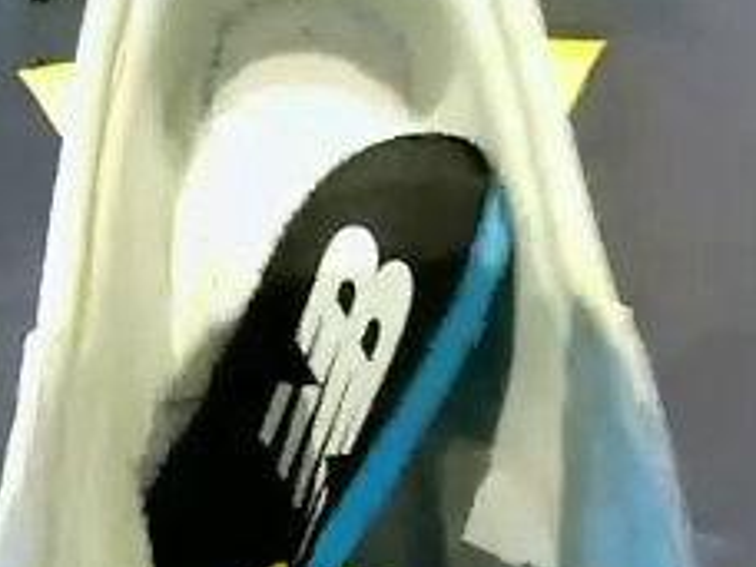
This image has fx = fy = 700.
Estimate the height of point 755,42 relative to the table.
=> Approx. 0.0 centimeters.
